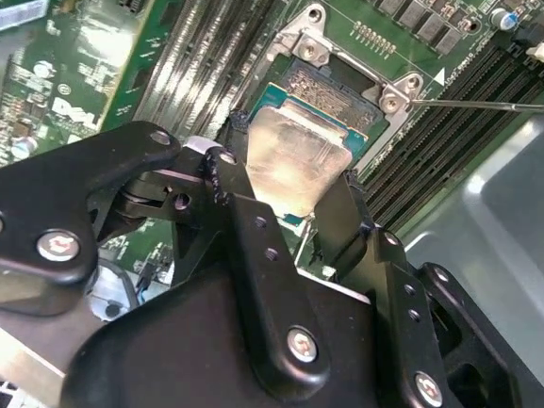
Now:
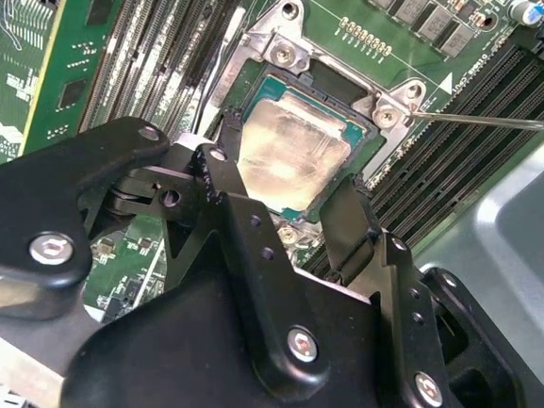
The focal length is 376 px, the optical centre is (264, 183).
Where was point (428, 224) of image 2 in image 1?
[424, 198]
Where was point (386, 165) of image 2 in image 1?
[389, 145]
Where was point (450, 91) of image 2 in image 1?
[442, 83]
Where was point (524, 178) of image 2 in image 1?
[505, 158]
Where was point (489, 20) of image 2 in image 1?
[474, 25]
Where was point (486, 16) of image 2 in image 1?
[471, 22]
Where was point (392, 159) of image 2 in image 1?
[394, 140]
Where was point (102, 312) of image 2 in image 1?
[137, 276]
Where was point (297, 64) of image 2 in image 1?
[319, 59]
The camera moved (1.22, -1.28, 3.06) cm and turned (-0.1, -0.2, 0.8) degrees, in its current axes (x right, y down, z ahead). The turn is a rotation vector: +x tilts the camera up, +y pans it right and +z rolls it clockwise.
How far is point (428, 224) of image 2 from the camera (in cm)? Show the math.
Match in image 1: (424, 198)
Lens distortion: small
Without the rotation = (424, 198) rotated by (0.1, 0.2, -0.8) degrees = (426, 195)
Shift in y = 195 - 224 = -29 px
Pixels from centre = 195 - 183 = 12 px
Depth = (focal length * move down - pixels from centre * move ahead) / shift = (376 * (-1.28) - 12 * 3.06) / (-29) = (-481.28 - 36.72) / (-29) = -518 / (-29) = 17.9 cm
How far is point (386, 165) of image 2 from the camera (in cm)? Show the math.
Match in image 1: (389, 145)
Lens distortion: small
Without the rotation = (389, 145) rotated by (0.1, 0.2, -0.8) degrees = (390, 143)
Shift in y = 143 - 165 = -22 px
Pixels from centre = 143 - 183 = -40 px
Depth = (focal length * move down - pixels from centre * move ahead) / shift = (376 * (-1.28) - (-40) * 3.06) / (-22) = (-481.28 - (-122.4)) / (-22) = -358.88 / (-22) = 16.3 cm
